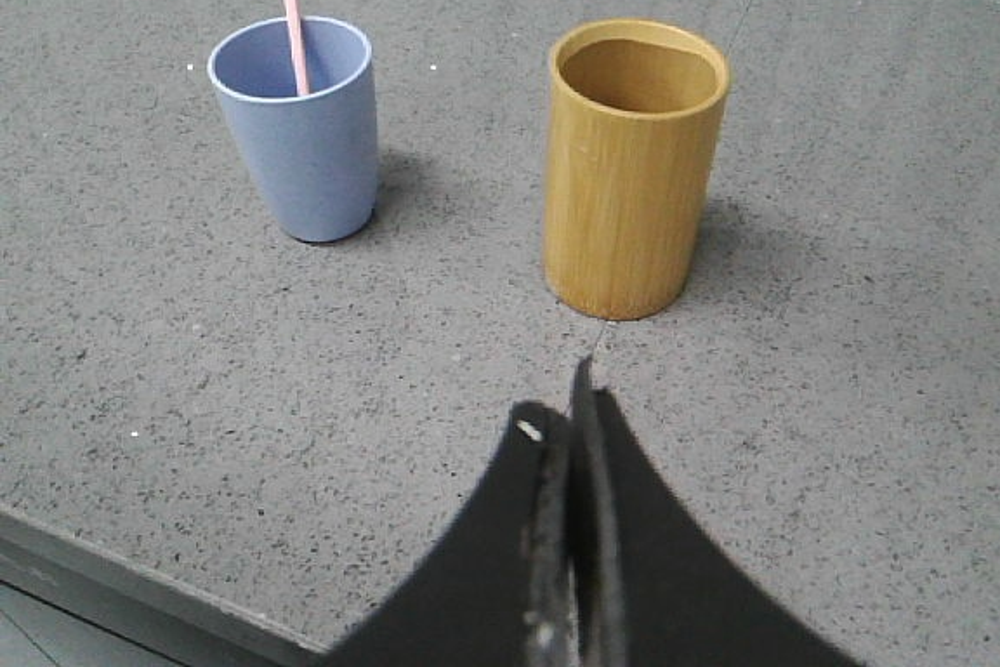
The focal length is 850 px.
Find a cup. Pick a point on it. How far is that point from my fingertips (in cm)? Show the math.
Where the fingertips would meet: pixel (572, 464), depth ≈ 11.7 cm
Cup: pixel (306, 146), depth ≈ 42.1 cm
Forward = object depth - fingertip depth = 42.1 - 11.7 = 30.4 cm
Right of the fingertips ≈ -12.3 cm
Down from the fingertips ≈ -7.3 cm
Straight-line distance = √(forward² + right² + down²) = √(30.4² + (-12.3)² + (-7.3)²) = 33.6 cm
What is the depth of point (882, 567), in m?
0.353
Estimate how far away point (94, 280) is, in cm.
45.8
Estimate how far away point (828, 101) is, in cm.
59.8
